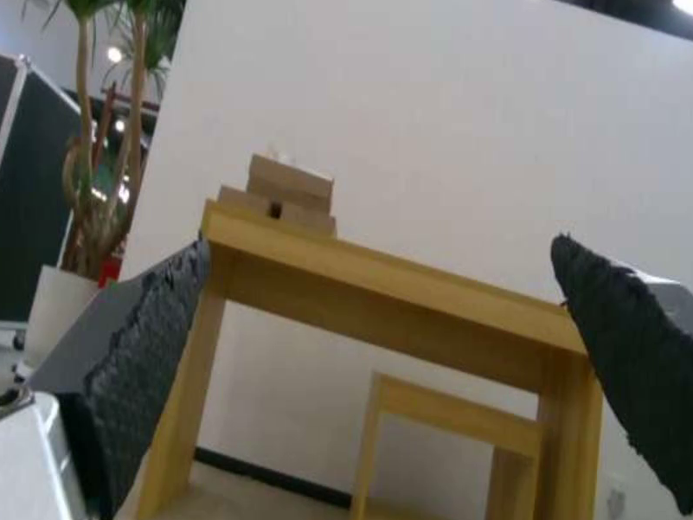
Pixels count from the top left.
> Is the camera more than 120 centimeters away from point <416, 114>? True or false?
True.
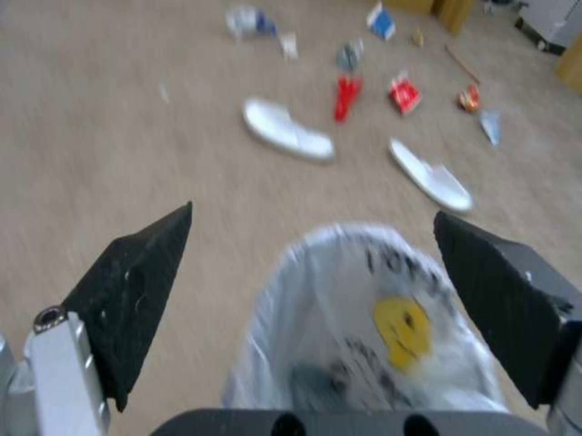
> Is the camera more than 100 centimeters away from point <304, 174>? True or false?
False.
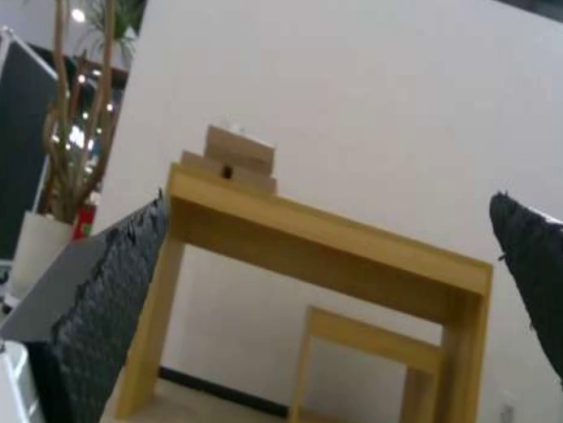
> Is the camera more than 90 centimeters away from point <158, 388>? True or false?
True.
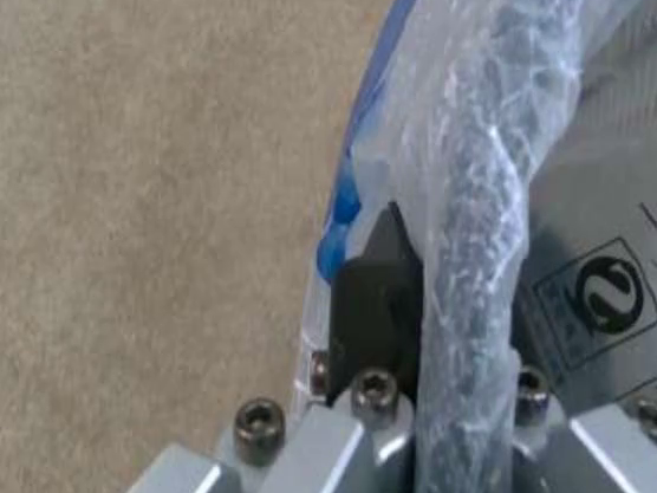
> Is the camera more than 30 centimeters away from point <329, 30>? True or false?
True.
